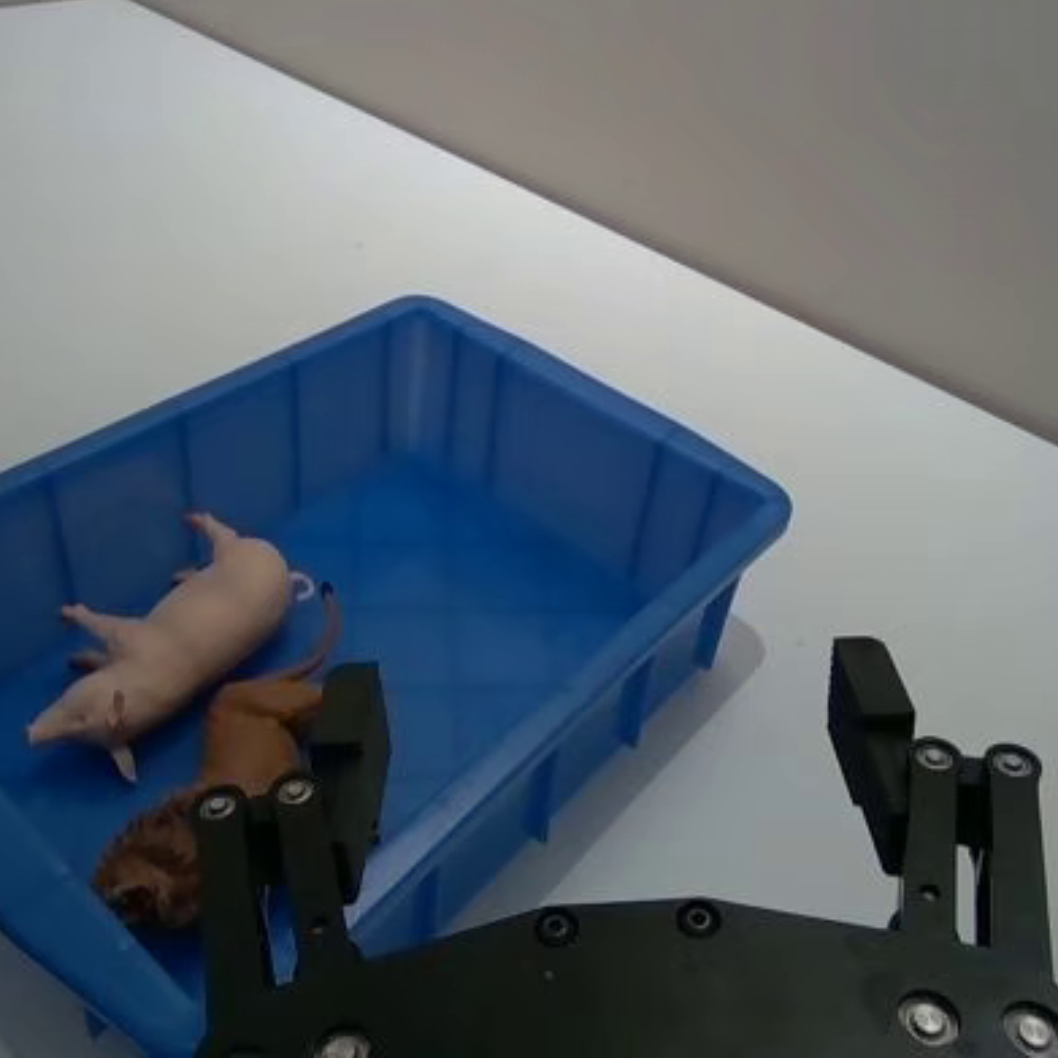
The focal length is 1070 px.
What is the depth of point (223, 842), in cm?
14.2
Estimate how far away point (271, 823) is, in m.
0.14
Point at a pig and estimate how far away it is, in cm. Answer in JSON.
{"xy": [223, 610], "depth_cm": 34.1}
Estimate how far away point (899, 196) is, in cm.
55.4
